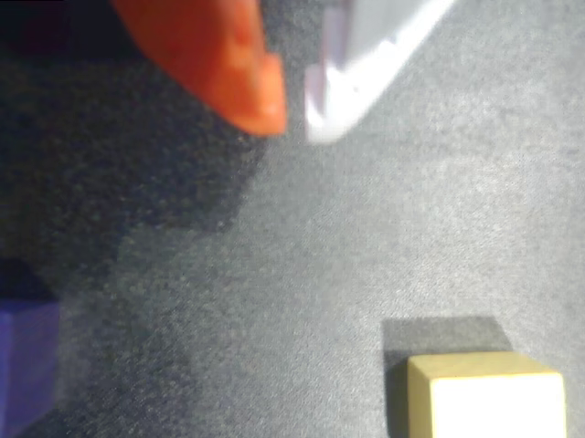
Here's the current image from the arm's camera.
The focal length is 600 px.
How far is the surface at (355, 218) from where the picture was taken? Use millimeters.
116 mm
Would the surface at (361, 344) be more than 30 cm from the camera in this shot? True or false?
False
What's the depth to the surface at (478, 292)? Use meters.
0.118 m
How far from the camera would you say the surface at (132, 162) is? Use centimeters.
11.4 cm
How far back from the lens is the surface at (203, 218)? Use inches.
4.5 in
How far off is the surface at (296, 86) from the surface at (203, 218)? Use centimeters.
3.1 cm
